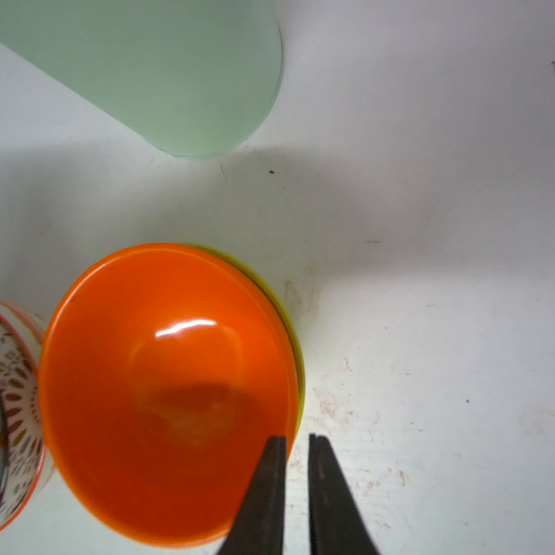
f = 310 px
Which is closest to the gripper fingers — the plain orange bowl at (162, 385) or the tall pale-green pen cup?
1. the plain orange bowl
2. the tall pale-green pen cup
1. the plain orange bowl
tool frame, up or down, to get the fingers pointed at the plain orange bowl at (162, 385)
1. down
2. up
1. down
